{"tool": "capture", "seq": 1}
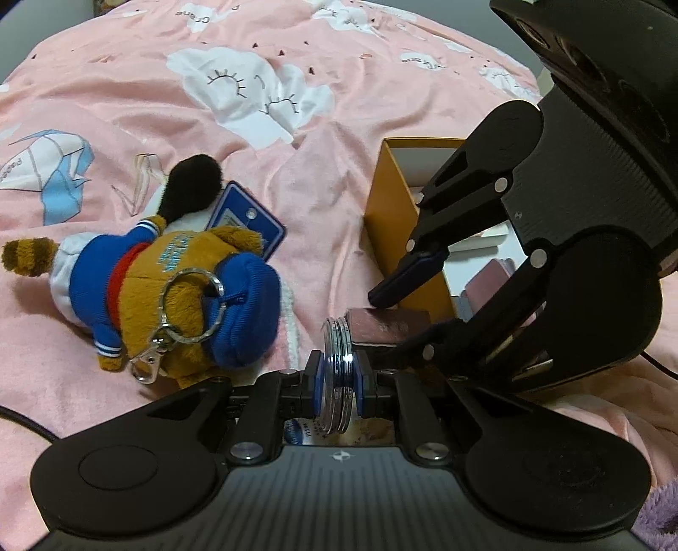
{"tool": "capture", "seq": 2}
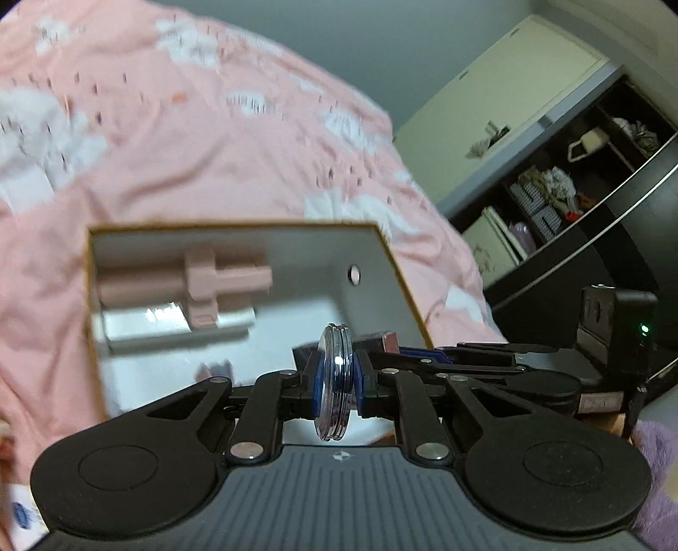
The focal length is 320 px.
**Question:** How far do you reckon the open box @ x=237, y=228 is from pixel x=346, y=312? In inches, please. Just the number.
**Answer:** 8.1

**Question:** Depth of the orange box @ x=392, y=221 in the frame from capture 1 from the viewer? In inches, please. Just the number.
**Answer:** 10.8

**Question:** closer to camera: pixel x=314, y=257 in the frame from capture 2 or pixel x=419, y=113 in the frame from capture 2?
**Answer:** pixel x=314, y=257 in the frame from capture 2

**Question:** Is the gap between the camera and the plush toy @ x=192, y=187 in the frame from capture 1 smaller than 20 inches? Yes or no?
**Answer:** yes

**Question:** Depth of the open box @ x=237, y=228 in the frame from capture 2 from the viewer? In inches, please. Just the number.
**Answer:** 10.5

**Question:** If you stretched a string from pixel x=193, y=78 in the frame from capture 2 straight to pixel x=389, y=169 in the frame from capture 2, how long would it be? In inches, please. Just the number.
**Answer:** 23.8

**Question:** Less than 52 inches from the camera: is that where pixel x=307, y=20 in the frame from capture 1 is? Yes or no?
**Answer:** yes

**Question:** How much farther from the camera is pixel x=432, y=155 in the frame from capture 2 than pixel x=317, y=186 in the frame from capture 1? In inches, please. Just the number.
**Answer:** 76.8

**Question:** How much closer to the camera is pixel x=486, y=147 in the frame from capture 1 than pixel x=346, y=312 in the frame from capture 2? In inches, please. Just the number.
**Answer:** 11.3

